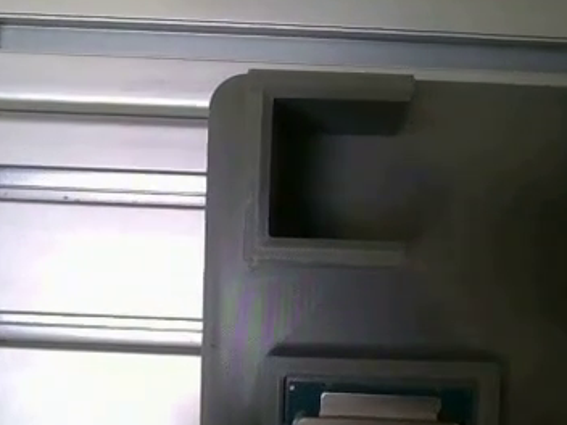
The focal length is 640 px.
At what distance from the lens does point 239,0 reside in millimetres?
178

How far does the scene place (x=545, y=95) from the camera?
16.4 cm

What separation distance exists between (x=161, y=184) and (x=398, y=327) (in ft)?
0.244

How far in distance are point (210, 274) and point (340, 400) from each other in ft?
0.153

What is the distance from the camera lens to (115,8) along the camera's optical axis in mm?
180

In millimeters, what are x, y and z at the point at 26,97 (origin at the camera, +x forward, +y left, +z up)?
(179, 69, 30)

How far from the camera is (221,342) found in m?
0.164

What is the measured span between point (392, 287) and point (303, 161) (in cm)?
4.0

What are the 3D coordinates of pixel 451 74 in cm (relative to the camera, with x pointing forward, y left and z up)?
(17.3, -4.5, 3.7)

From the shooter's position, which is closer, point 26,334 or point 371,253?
point 371,253

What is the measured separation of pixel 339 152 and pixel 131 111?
58 millimetres

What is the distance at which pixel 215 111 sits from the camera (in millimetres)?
171

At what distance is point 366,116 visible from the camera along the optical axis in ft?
0.479

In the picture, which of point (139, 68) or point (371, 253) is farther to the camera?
point (139, 68)

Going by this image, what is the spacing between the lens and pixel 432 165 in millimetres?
164

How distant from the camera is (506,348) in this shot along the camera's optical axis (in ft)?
0.526
